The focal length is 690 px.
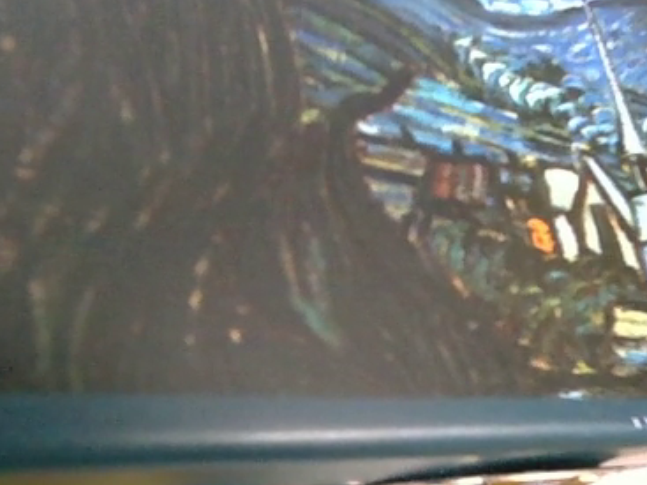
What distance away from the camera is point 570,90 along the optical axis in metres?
0.065

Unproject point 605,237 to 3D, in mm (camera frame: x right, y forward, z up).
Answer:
(24, 59, 0)

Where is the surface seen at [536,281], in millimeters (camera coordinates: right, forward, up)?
(17, 53, -3)

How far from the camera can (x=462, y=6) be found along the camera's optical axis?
61mm

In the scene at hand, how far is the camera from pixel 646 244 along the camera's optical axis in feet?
0.202

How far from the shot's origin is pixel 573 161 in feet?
0.201

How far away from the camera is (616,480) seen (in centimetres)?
14.7

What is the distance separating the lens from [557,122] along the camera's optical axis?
62 millimetres

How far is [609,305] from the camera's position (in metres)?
0.056

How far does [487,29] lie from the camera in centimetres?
6.2

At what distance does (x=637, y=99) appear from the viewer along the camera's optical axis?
2.75 inches
